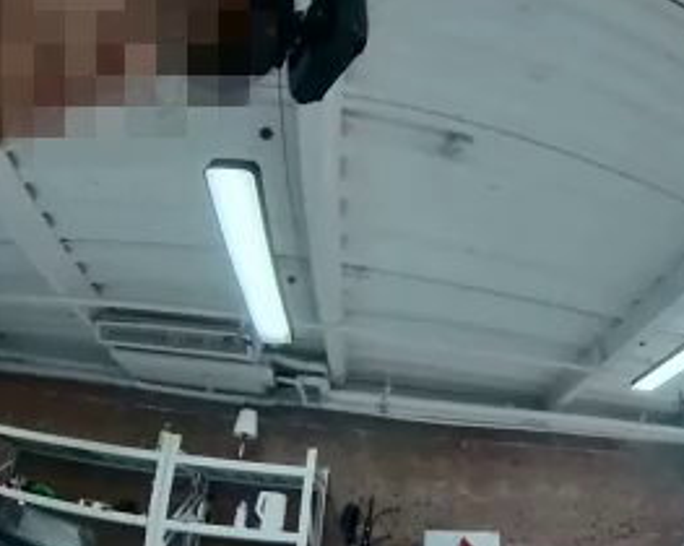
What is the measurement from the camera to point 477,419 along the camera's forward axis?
2.768 m

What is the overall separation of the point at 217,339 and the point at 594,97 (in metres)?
2.593

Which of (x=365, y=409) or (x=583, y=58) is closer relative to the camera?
(x=583, y=58)

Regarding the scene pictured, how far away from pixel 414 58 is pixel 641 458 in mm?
3645

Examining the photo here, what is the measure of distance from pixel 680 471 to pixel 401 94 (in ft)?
12.944

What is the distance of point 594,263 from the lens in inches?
71.01

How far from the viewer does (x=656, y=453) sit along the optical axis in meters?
2.600

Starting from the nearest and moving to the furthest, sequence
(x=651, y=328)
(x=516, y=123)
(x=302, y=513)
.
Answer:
(x=516, y=123)
(x=651, y=328)
(x=302, y=513)

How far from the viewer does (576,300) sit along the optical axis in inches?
80.72

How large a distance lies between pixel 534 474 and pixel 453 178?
2.497 m

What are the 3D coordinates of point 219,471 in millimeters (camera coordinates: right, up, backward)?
(-937, -1275, -2700)

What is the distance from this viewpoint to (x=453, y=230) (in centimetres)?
194.4

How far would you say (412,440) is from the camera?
2.989 metres

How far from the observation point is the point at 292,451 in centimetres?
302.3

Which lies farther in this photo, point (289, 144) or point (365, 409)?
point (365, 409)

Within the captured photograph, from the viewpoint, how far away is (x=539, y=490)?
2.587 meters

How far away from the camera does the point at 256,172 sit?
1.520 meters

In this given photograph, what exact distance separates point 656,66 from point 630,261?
3.384 feet

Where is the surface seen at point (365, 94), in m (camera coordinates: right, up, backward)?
(0.049, 0.660, -1.564)

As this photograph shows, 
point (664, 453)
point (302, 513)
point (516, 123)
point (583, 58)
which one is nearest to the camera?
point (583, 58)

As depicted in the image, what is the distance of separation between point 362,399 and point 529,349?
1.281 metres

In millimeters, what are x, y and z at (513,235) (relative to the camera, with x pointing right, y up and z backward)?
(798, 219, -1851)

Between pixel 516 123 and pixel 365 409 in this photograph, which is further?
pixel 365 409
